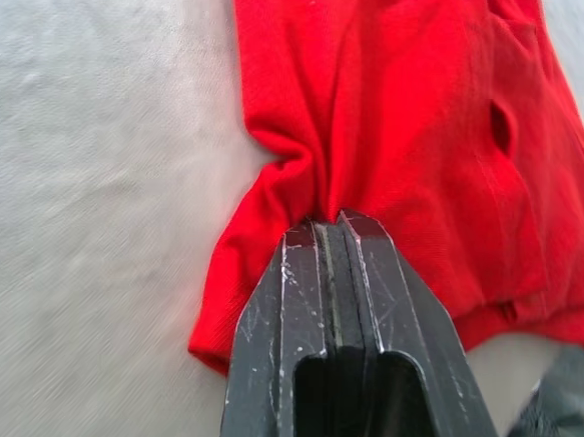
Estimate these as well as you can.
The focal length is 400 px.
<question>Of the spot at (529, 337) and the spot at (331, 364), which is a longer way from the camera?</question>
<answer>the spot at (529, 337)</answer>
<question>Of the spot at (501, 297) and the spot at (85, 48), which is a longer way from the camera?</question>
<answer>the spot at (501, 297)</answer>
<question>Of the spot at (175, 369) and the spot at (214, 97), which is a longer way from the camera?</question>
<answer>the spot at (214, 97)</answer>
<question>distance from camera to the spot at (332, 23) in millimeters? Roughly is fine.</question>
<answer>111 mm</answer>
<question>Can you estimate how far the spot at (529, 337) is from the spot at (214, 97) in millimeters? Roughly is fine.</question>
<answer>139 mm</answer>
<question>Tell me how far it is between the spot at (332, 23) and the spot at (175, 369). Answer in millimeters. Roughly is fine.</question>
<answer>98 mm</answer>
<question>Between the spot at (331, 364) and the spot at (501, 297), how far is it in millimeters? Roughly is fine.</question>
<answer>91 mm</answer>
